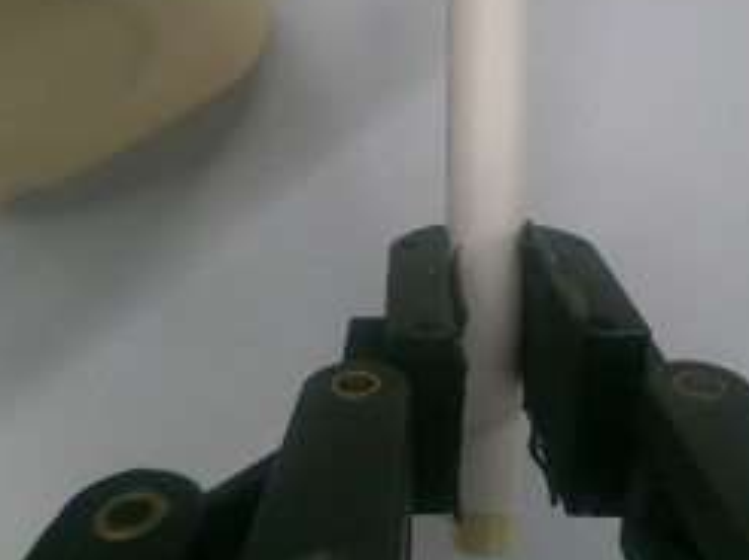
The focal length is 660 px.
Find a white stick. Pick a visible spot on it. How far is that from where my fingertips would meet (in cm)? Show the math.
Where the fingertips would meet: at (475, 285), depth ~ 11.2 cm
White stick: at (488, 92), depth ~ 9.7 cm
Forward = object depth - fingertip depth = 9.7 - 11.2 = -1.5 cm
Right of the fingertips ~ 0.1 cm
Down from the fingertips ~ -2.9 cm
Total distance = sqrt(forward**2 + right**2 + down**2) = sqrt((-1.5)**2 + 0.1**2 + (-2.9)**2) = 3.3 cm
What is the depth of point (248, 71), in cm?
14.6
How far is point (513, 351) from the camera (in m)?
0.102
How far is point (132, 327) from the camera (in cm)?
13.6
